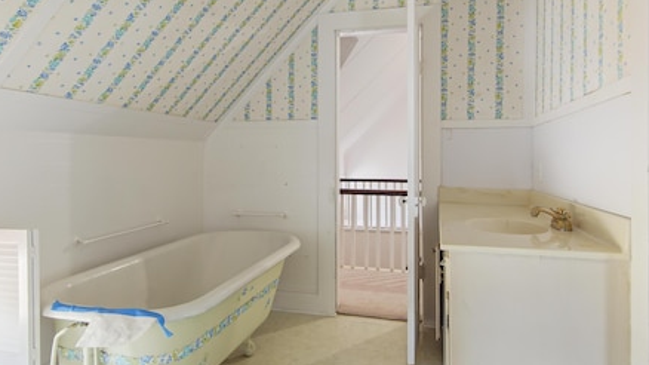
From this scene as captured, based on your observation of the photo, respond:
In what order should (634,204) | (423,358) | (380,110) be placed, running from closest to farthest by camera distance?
(634,204) → (423,358) → (380,110)

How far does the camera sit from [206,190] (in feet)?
10.6

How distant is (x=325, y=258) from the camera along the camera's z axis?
3.00 metres

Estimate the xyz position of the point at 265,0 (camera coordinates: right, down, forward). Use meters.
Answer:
(-0.36, -1.13, 2.34)

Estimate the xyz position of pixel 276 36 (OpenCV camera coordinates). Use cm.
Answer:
(-34, -106, 273)

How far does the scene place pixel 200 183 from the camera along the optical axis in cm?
318

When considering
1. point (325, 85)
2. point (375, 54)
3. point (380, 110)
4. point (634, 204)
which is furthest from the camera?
point (380, 110)

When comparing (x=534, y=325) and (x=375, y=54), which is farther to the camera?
(x=375, y=54)

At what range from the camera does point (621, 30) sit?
1280 millimetres

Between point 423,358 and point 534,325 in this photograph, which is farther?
point 423,358

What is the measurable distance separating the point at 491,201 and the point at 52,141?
103 inches

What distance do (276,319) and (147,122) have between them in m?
1.69

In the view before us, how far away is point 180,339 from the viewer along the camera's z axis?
5.10 feet

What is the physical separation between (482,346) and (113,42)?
202 cm

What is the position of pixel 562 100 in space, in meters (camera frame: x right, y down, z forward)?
(1.25, -0.43, 1.94)

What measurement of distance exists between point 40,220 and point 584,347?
2.39 meters

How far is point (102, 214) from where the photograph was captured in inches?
88.7

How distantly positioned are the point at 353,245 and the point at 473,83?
7.13 feet

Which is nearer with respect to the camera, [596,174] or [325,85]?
[596,174]

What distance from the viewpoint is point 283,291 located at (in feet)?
10.2

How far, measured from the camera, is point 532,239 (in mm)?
1509

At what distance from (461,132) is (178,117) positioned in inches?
78.1

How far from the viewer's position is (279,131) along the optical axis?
10.0 ft
